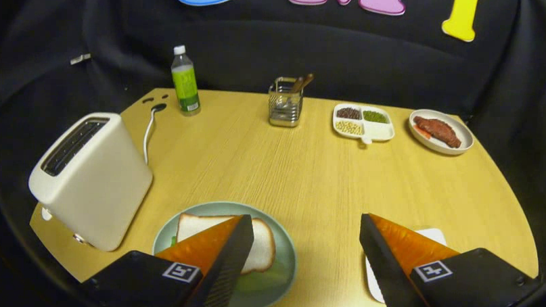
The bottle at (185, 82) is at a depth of 547 mm.
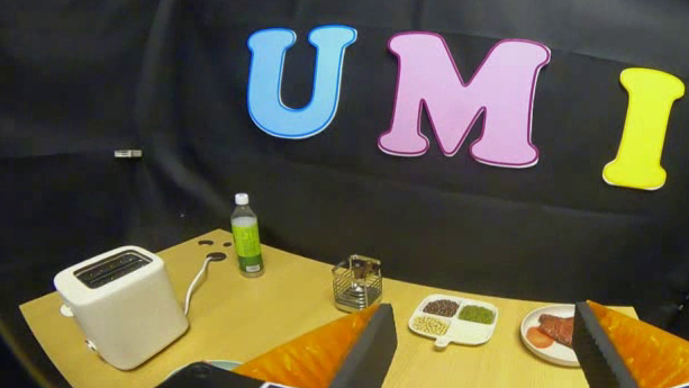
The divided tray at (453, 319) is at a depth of 643 mm.
